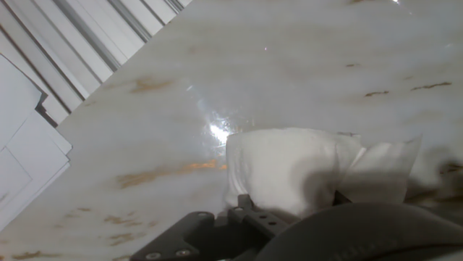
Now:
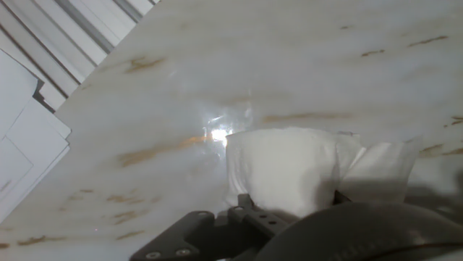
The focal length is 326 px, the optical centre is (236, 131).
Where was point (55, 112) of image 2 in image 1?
[57, 125]
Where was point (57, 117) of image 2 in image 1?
[58, 131]
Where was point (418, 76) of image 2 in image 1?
[419, 120]
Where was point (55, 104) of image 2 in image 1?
[57, 118]
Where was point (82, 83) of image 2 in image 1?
[86, 99]
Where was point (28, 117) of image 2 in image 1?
[29, 130]
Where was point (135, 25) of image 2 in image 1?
[144, 44]
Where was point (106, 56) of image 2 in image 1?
[112, 73]
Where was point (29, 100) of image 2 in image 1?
[31, 112]
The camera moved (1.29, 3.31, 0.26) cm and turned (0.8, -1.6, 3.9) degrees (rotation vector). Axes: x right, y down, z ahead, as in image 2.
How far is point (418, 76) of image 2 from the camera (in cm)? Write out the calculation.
Same point in image 1: (419, 120)
Lens distortion: small
Corrected for the turn = (419, 120) rotated by (-0.8, 1.6, -3.9) degrees = (430, 111)
Shift in y = 111 - 76 = 35 px
Pixels from centre = 111 - 131 = -20 px
Depth = (focal length * move down - pixels from centre * move ahead) / shift = (326 * 3.31 - (-20) * 0.26) / 35 = (1079.06 - (-5.2)) / 35 = 1084.26 / 35 = 31.0 cm
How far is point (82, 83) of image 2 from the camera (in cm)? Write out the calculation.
Same point in image 1: (86, 99)
Lens distortion: small
Corrected for the turn = (86, 99) rotated by (-0.8, 1.6, -3.9) degrees = (95, 114)
Shift in y = 114 - 83 = 31 px
Pixels from centre = 114 - 131 = -17 px
Depth = (focal length * move down - pixels from centre * move ahead) / shift = (326 * 3.31 - (-17) * 0.26) / 31 = (1079.06 - (-4.42)) / 31 = 1083.48 / 31 = 35.0 cm
